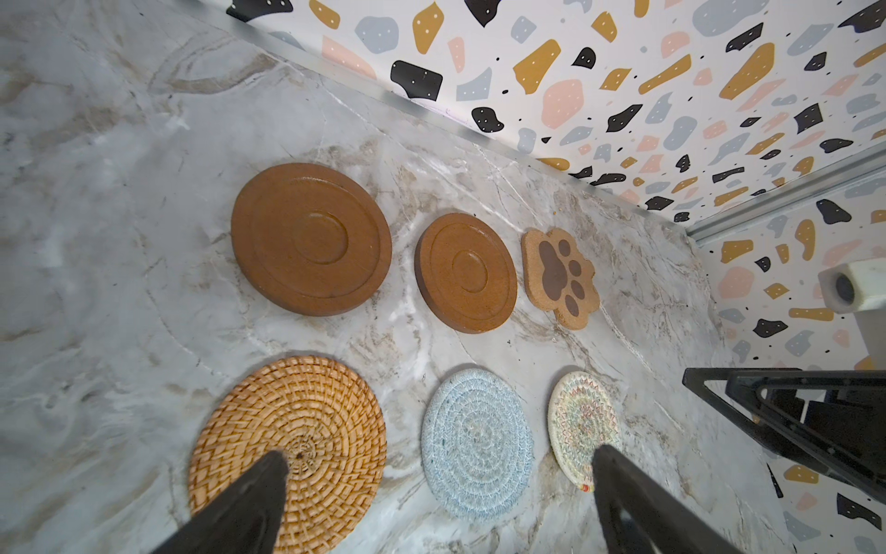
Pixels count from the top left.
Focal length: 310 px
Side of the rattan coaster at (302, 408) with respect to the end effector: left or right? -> left
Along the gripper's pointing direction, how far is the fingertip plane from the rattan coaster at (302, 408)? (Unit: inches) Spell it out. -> three inches
